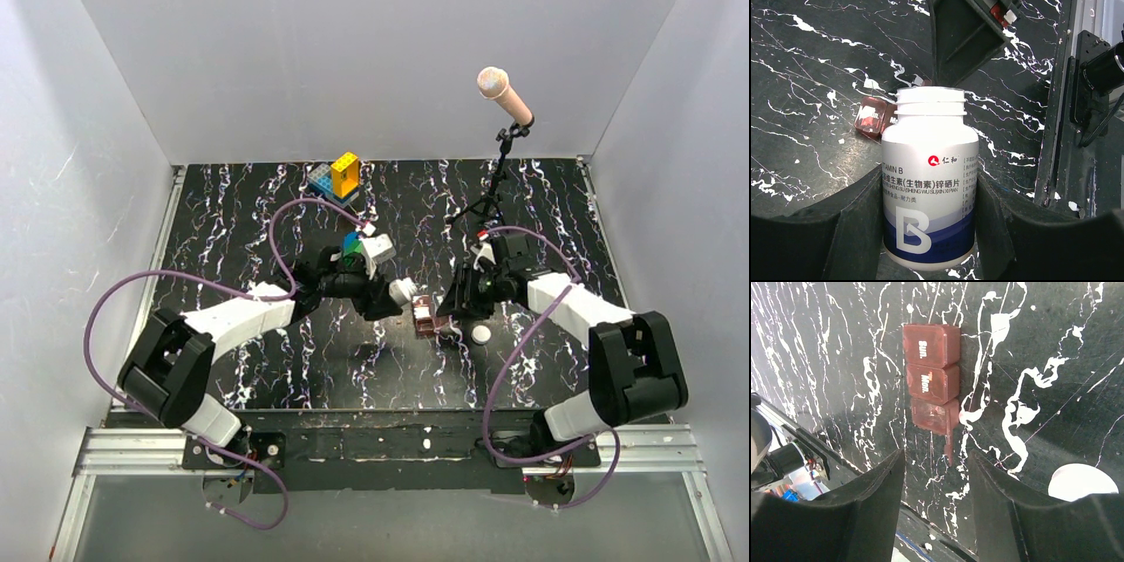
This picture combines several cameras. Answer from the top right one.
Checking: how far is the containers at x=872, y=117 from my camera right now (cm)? About 25 centimetres.
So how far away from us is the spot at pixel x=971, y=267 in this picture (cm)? About 26 centimetres.
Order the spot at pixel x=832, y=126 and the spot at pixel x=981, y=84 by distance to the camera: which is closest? The spot at pixel x=832, y=126.
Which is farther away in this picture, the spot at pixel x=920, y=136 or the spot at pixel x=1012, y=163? The spot at pixel x=1012, y=163.
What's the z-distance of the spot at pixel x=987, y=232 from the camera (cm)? About 10 centimetres.
